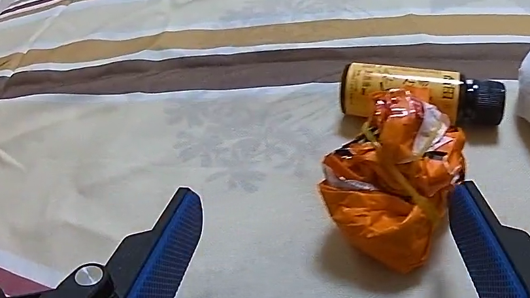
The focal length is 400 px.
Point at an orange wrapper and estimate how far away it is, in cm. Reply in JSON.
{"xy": [385, 186], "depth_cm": 12.5}
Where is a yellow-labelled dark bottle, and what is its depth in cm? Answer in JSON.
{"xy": [466, 100], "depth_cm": 15.7}
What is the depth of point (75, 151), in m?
0.184
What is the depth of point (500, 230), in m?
0.087
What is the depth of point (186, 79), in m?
0.216
